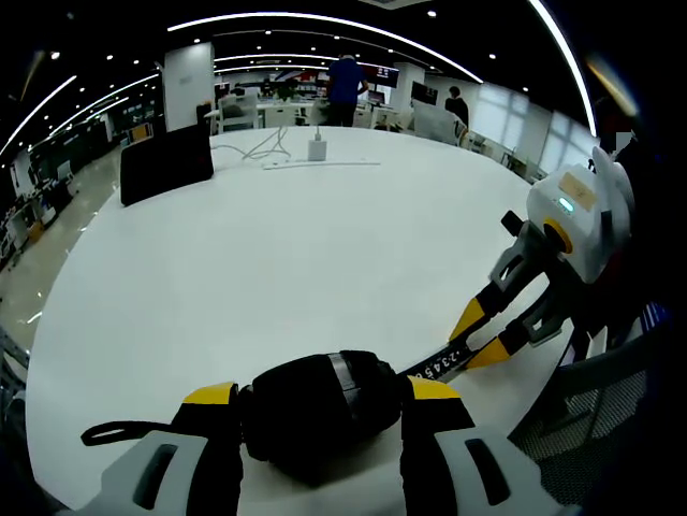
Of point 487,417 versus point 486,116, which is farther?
point 486,116

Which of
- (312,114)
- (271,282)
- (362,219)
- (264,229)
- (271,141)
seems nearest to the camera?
(271,282)

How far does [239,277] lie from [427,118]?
1611mm

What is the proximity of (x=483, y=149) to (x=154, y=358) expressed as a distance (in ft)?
19.210

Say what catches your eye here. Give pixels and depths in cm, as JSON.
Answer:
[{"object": "black tape measure case", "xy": [323, 413], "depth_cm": 7.1}]

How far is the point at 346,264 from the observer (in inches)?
10.02

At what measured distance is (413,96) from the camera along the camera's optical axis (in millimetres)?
2992

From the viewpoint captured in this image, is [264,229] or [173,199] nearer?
[264,229]

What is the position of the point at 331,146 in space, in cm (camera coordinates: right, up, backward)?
(0.2, 38.7, -63.9)

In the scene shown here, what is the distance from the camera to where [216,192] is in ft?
1.199

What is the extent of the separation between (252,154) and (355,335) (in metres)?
0.563

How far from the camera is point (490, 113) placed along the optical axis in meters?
3.322

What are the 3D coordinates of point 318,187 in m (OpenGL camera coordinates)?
(-0.022, 0.151, -0.395)

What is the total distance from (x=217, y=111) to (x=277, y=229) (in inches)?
125.77

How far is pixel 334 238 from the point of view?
28.9 cm

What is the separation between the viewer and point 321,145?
482mm

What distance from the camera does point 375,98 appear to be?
3.191 meters

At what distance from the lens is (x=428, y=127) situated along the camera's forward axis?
122.7 cm
